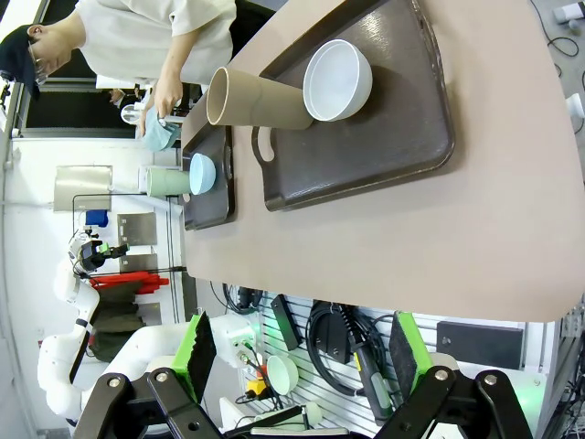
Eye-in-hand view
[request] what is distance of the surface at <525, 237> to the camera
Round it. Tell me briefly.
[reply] The surface at <525, 237> has a depth from the camera of 11 in.
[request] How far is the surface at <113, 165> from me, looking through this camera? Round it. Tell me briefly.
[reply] The depth of the surface at <113, 165> is 140 in.
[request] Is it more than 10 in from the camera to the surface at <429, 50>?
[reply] yes
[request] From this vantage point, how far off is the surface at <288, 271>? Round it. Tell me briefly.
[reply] Looking through the camera, the surface at <288, 271> is about 24 in away.
